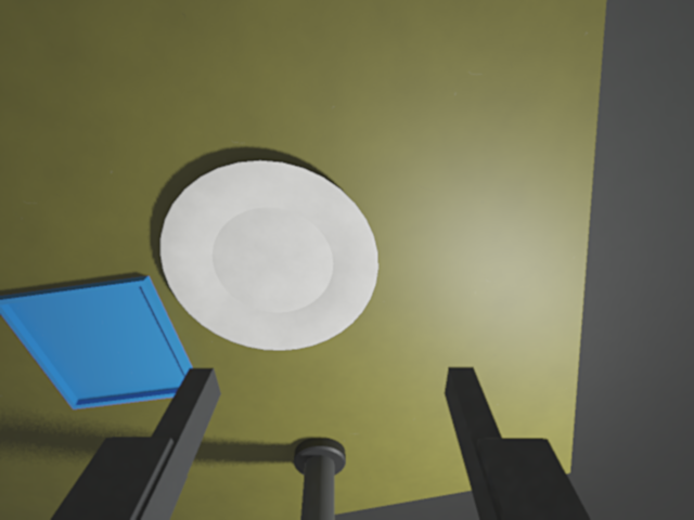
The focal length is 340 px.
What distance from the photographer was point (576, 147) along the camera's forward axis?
371 millimetres

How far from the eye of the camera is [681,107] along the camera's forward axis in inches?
42.36

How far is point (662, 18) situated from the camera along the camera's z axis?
96.4 cm

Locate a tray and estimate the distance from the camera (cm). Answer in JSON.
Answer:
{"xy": [101, 340], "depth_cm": 47.0}

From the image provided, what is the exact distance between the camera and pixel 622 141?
111.9cm

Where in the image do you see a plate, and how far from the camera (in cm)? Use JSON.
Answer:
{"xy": [269, 255], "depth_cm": 41.6}

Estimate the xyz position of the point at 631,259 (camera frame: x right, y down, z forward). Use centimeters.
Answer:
(109.9, -0.2, 133.0)

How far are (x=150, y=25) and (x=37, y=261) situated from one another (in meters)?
0.308

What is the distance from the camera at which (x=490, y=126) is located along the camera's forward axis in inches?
14.09

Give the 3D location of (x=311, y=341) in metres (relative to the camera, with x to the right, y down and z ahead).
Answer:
(-0.048, 0.111, 0.466)

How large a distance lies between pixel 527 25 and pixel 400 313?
0.339 m

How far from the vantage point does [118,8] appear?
0.302 m

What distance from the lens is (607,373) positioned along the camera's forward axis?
161.9 cm

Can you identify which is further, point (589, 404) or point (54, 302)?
point (589, 404)

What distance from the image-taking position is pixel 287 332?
0.462m

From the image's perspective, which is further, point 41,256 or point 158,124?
point 41,256

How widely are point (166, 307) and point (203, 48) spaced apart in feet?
1.011

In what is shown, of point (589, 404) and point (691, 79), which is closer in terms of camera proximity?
point (691, 79)

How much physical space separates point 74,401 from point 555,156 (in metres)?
0.726
